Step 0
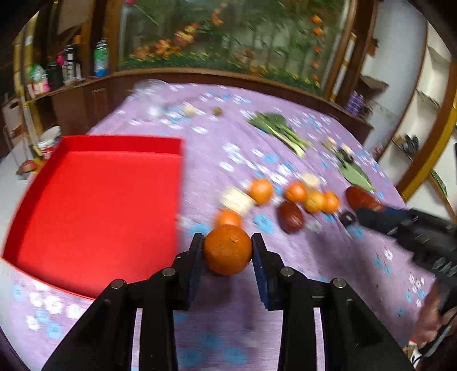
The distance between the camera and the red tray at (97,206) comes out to 17.6 centimeters.
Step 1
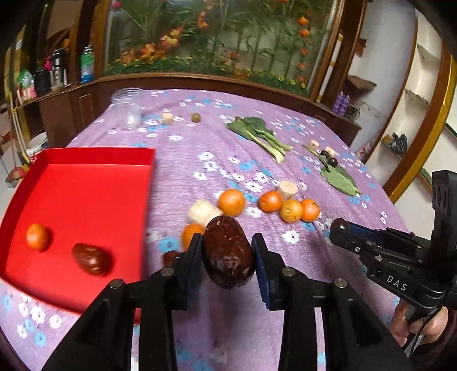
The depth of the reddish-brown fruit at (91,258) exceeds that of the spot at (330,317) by 6.9 centimeters.
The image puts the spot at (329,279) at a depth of 18.3 centimeters.
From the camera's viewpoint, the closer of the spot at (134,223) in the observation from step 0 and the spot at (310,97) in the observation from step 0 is the spot at (134,223) in the observation from step 0.
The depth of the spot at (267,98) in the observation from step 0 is 61.1 centimeters.
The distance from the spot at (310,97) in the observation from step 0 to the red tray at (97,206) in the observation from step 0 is 155.4 centimeters.
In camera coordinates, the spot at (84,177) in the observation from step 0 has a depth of 19.5 centimeters.
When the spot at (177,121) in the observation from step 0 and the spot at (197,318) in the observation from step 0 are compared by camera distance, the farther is the spot at (177,121) in the observation from step 0.
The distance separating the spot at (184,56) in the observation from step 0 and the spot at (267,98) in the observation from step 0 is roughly 87.6 centimeters.
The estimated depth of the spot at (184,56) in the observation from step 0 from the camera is 98.0 centimeters.
